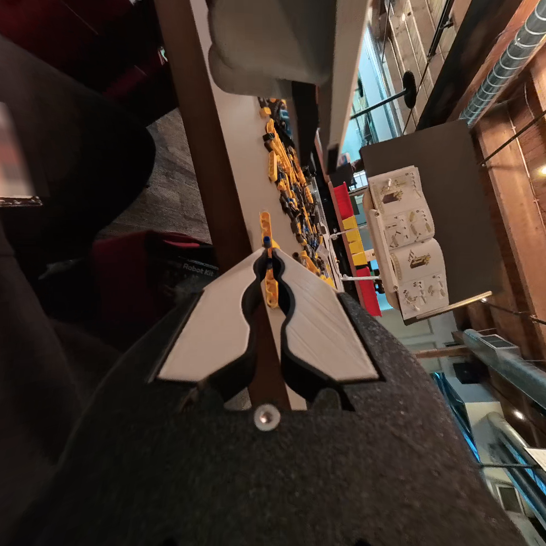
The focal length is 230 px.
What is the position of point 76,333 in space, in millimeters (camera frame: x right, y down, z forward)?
(-161, 49, 188)

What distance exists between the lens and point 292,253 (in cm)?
28.0

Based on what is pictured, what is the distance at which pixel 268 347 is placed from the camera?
0.166 metres

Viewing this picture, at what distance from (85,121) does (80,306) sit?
0.786 feet

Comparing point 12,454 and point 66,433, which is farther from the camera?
point 66,433

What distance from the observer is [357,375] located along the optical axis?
0.065 meters

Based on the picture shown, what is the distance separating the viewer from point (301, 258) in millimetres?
306

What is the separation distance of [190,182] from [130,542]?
1513 mm

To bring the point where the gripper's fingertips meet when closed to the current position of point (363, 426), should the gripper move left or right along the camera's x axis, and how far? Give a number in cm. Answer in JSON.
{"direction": "right", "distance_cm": 2.0}

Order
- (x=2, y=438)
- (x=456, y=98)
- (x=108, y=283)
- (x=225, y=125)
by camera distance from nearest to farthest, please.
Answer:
1. (x=2, y=438)
2. (x=225, y=125)
3. (x=108, y=283)
4. (x=456, y=98)

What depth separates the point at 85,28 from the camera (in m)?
0.544

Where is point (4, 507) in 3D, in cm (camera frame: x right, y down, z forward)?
(-11.8, 10.3, 10.1)

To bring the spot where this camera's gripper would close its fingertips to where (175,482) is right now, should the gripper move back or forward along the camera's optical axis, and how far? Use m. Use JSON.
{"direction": "back", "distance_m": 0.110}

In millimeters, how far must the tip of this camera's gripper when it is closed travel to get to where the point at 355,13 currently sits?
109

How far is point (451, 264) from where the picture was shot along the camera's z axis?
1.898 feet

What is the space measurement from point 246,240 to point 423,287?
1.892 feet

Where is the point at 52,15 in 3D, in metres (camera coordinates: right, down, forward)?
(-0.503, -0.588, 0.523)

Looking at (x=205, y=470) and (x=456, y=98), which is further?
(x=456, y=98)

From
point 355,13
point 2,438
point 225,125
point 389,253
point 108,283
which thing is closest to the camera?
point 355,13

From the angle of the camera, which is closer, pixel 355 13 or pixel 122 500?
pixel 122 500

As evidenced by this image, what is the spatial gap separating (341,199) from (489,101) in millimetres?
2658

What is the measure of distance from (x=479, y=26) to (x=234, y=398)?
168.67 inches

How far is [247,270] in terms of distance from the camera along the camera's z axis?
111 millimetres

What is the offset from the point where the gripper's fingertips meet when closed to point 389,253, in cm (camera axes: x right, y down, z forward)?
(28.8, -3.4, 41.2)

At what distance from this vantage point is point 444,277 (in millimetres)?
579

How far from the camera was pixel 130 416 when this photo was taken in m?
0.056

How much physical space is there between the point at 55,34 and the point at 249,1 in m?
0.834
